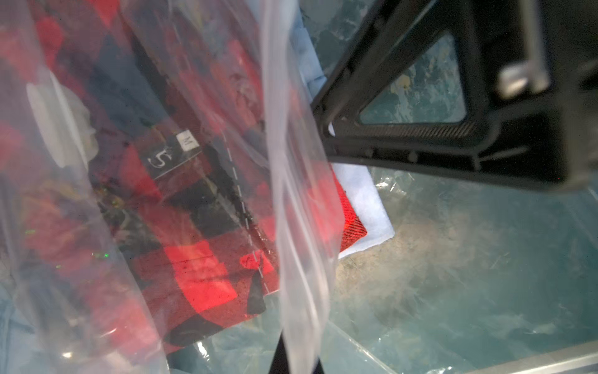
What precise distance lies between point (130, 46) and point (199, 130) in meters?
0.053

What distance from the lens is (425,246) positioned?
18.0 centimetres

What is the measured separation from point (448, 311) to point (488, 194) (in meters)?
0.104

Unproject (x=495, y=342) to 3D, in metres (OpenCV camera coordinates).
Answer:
(0.179, 0.129, 0.188)

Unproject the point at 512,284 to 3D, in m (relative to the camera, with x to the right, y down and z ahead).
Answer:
(0.181, 0.074, 0.174)

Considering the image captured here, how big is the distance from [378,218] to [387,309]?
89mm

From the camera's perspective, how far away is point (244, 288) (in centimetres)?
15.2

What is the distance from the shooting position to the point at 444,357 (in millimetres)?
200

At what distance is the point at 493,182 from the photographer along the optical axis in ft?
0.202

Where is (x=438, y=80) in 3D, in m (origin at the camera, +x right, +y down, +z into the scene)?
(0.106, -0.076, 0.156)

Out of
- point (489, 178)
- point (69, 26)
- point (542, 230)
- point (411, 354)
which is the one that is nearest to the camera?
point (489, 178)

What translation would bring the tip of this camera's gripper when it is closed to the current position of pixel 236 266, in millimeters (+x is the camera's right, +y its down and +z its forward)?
(-42, 0, 51)

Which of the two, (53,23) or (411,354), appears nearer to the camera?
(53,23)

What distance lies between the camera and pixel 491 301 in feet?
0.593

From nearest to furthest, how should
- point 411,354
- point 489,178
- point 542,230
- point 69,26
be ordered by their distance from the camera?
point 489,178, point 69,26, point 542,230, point 411,354

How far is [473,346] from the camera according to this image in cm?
19.2

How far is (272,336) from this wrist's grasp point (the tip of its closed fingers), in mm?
143

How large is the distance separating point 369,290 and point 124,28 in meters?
0.249

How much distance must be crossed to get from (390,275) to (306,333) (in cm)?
8.9

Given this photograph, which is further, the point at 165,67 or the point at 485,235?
the point at 485,235

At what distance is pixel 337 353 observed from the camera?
21.9 centimetres

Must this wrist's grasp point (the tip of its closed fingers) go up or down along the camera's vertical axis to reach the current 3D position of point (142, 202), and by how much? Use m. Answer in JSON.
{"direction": "up", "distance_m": 0.043}

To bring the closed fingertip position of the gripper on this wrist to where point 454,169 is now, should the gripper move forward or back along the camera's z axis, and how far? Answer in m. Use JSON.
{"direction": "back", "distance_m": 0.028}

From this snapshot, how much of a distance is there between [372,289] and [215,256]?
144mm

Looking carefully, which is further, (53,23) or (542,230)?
(542,230)

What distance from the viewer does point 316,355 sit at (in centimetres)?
7.2

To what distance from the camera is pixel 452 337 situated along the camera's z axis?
0.636 ft
